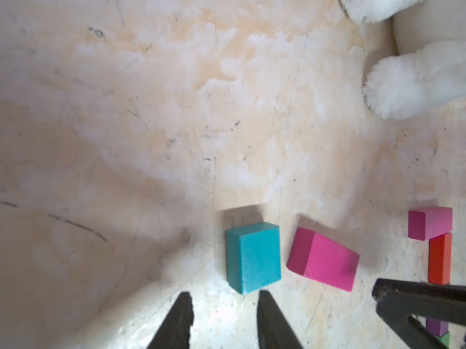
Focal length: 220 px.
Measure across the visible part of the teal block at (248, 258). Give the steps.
Real size ~ 3.2 cm
Endpoints: (226, 259), (280, 257)
Size in pixels = sqrt((280 - 226)**2 + (259 - 257)**2) = 54 px
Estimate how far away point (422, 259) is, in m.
0.270
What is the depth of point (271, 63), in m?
0.140
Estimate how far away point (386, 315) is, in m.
0.134
